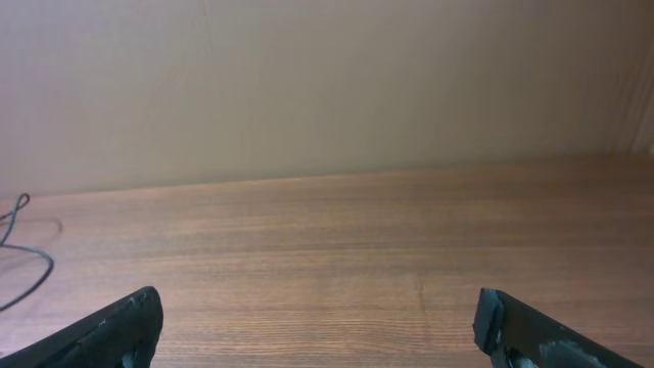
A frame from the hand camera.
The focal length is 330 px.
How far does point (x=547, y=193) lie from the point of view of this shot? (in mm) 488 mm
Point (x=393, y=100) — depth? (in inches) 23.0 in
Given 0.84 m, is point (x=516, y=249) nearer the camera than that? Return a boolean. true
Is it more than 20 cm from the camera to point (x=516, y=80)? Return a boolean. true
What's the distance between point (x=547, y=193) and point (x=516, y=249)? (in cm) 16.1 cm
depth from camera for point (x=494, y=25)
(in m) 0.524 m
